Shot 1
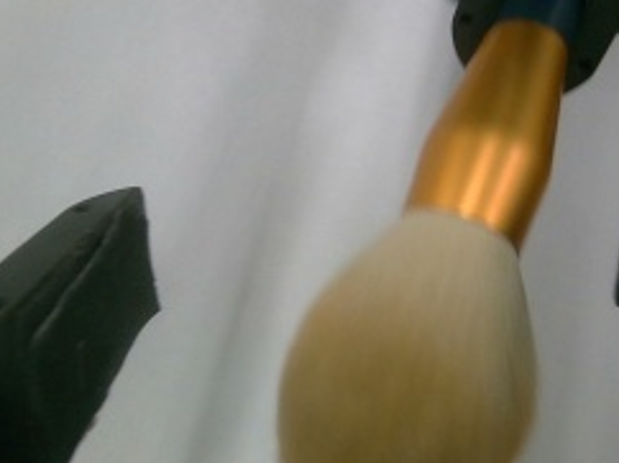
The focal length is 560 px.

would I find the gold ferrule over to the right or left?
right
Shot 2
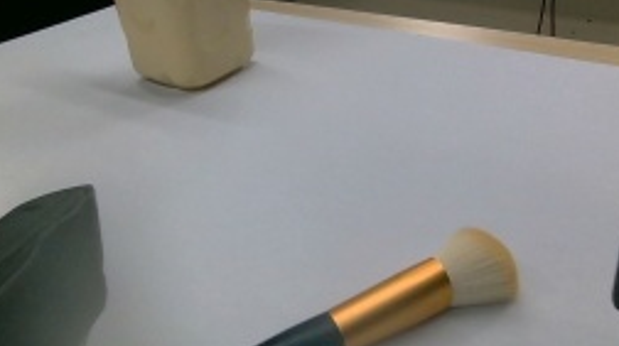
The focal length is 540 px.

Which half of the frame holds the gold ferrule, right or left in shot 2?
right
